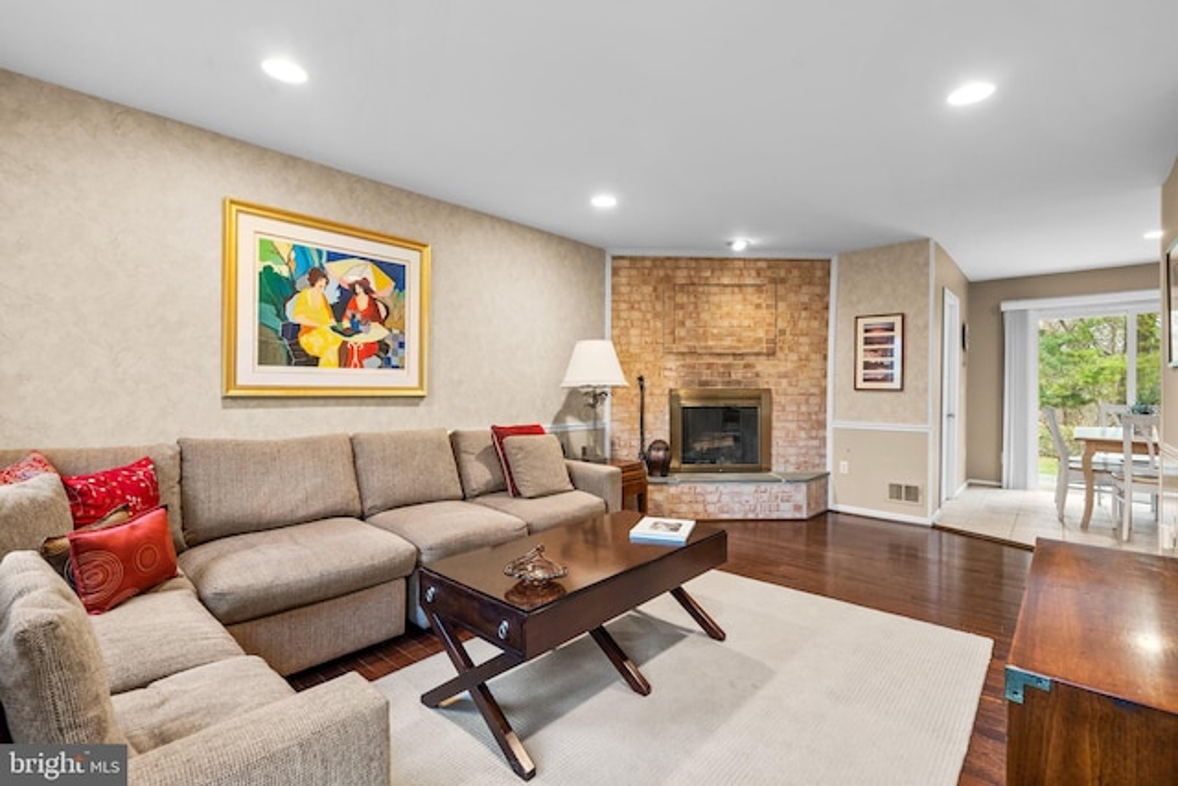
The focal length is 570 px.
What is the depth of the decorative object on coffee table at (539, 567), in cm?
191.8
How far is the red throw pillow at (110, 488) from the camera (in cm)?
216.4
